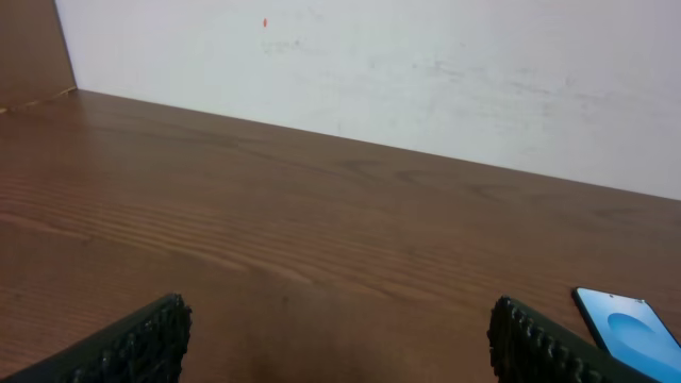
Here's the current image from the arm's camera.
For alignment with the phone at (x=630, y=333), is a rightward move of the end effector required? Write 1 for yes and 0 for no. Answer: 1
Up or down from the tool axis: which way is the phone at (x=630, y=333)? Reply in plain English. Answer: In the end effector's frame, the vertical direction toward the phone at (x=630, y=333) is down.
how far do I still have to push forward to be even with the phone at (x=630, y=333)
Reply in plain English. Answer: The along-axis distance from the fingertips to the phone at (x=630, y=333) works out to 155 millimetres.
